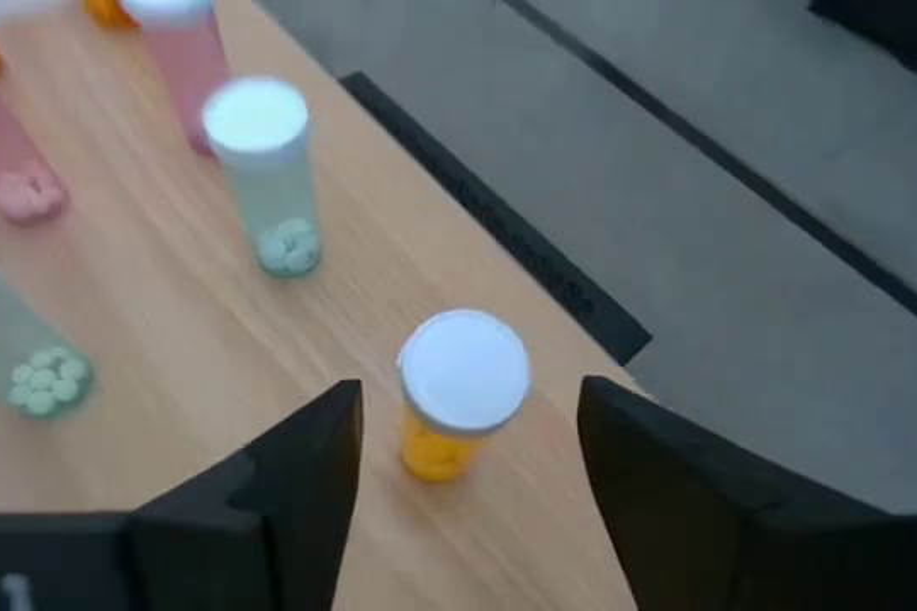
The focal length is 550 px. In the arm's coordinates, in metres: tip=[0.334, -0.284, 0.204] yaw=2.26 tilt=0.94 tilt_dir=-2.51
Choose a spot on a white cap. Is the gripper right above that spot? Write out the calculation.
White cap: at (466, 370)
Spot straight below the gripper: (476, 402)
Offset right in the picture ≈ -0.001 m
Offset up in the picture ≈ 0.006 m
Picture right, in the arm's axes = (cos(yaw), sin(yaw)) = (cos(2.26), sin(2.26)) = (-0.636, 0.772)
Picture up, in the arm's axes = (-sin(yaw), cos(yaw)) = (-0.772, -0.636)
Move = offset right × picture right + offset up × picture up = -0.001 × (-0.636, 0.772) + 0.006 × (-0.772, -0.636) = (-0.004, -0.005) m
Goal = tip + move = (0.334, -0.284) + (-0.004, -0.005) = (0.330, -0.289) m
Length of the move = √((-0.004)² + (-0.005)²) = 0.006 m
Lined up (within 0.02 m)? 0.006 < 0.02, so yes
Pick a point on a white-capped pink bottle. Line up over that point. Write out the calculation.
White-capped pink bottle: at (185, 44)
Spot straight below the gripper: (476, 402)
Offset right in the picture ≈ -0.085 m
Offset up in the picture ≈ 0.119 m
Picture right, in the arm's axes = (cos(yaw), sin(yaw)) = (cos(2.26), sin(2.26)) = (-0.636, 0.772)
Picture up, in the arm's axes = (-sin(yaw), cos(yaw)) = (-0.772, -0.636)
Move = offset right × picture right + offset up × picture up = -0.085 × (-0.636, 0.772) + 0.119 × (-0.772, -0.636) = (-0.038, -0.141) m
Goal = tip + move = (0.334, -0.284) + (-0.038, -0.141) = (0.296, -0.425) m
Length of the move = √((-0.038)² + (-0.141)²) = 0.146 m
Lined up already (within 0.02 m)? 0.146 ≥ 0.02, so no
